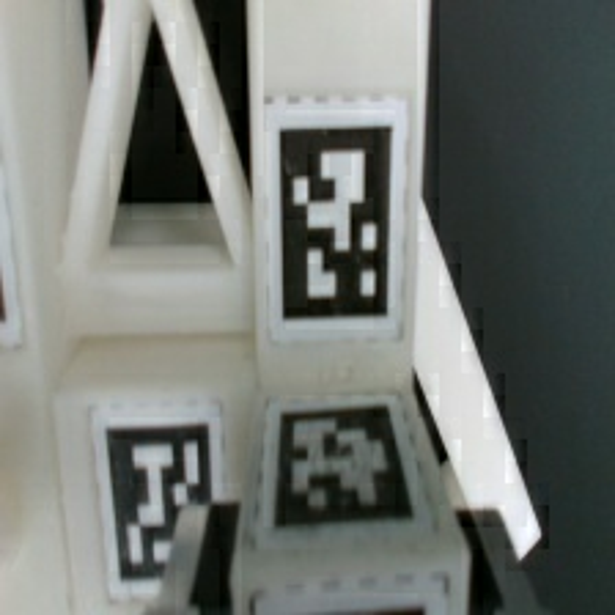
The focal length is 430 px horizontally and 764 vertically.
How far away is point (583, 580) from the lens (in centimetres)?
21.1

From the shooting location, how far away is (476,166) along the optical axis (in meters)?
0.17

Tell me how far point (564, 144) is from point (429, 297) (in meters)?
0.07

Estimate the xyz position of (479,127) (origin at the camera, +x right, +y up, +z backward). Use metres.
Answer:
(0.066, 0.039, -0.171)

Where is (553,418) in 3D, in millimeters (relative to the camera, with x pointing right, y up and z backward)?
(108, -29, -194)

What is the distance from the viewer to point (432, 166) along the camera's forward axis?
0.17 meters

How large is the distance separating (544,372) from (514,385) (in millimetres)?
13

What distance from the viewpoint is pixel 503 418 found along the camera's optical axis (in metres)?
0.19

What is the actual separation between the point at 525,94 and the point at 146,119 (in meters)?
0.15

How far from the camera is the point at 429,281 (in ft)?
0.50

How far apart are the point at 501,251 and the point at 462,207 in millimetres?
20

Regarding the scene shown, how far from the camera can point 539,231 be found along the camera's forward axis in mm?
179

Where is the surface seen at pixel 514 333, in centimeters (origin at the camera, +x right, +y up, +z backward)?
(8.7, -0.7, -18.7)

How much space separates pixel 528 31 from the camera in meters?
0.17

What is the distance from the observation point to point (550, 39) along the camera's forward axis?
0.545 ft

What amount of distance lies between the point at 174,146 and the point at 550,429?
0.574 feet

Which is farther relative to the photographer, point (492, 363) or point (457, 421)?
point (492, 363)

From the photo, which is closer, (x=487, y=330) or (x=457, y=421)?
(x=457, y=421)

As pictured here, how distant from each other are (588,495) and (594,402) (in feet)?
0.09

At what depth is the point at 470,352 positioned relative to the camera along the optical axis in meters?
0.16
